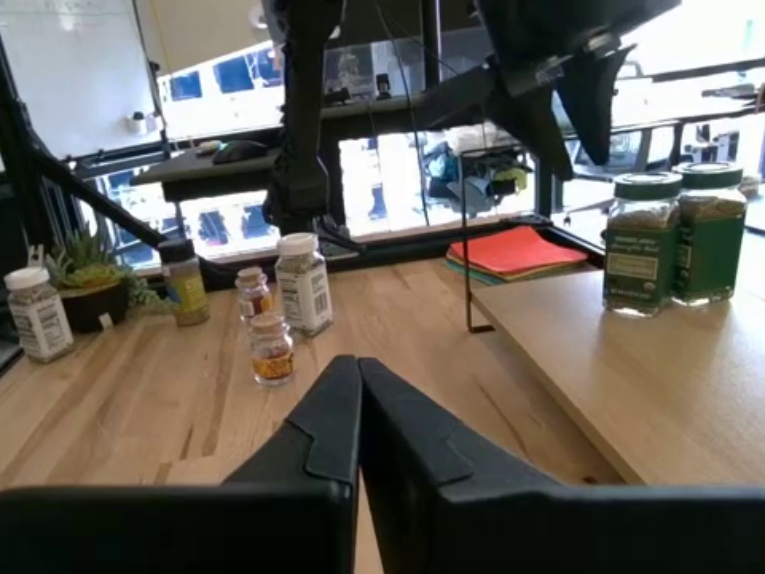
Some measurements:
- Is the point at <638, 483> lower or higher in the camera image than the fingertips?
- Lower.
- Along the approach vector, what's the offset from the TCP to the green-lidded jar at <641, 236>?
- 11.5 in.
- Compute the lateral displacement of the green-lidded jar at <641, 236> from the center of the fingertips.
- Right 9.6 in.
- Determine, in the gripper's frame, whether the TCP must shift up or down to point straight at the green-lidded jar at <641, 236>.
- Down.
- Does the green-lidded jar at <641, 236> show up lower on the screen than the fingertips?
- No.
